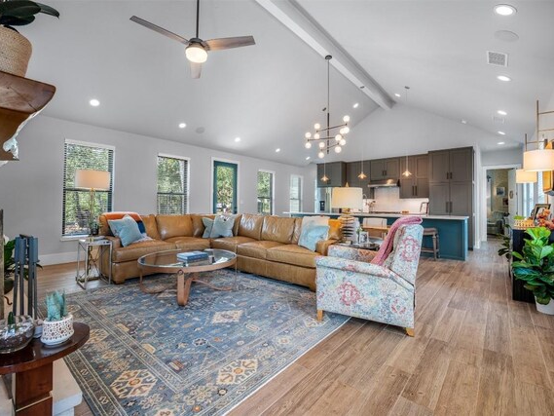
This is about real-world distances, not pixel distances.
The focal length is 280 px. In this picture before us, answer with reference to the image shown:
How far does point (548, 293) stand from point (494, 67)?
267 cm

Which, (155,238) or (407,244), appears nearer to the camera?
(407,244)

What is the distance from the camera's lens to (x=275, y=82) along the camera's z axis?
5797 millimetres

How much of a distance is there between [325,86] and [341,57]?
145 cm

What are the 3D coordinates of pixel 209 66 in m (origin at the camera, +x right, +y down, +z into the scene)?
(-1.19, -2.49, 4.89)

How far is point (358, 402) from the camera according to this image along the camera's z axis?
5.31 ft

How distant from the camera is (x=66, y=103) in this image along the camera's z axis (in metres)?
4.78

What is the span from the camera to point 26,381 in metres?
0.99

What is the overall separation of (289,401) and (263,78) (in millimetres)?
5459

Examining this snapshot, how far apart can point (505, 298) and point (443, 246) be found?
2732 millimetres

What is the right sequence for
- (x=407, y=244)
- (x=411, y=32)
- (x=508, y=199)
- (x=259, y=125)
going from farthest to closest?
(x=508, y=199) → (x=259, y=125) → (x=411, y=32) → (x=407, y=244)

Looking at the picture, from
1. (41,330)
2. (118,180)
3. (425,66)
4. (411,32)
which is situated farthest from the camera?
(118,180)

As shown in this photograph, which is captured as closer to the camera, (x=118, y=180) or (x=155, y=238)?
(x=155, y=238)

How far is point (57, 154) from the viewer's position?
200 inches

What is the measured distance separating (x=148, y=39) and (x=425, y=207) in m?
7.72

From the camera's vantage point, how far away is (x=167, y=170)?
22.0 feet

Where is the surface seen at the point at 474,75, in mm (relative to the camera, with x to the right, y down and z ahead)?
(2745, -1839, 3838)

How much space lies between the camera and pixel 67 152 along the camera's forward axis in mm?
5230

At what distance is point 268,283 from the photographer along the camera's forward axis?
3969 mm

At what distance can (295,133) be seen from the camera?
8132mm

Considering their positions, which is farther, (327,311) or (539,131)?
(539,131)

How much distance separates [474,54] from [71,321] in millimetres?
4400

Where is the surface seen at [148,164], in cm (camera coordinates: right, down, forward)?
(-290, -99, 626)
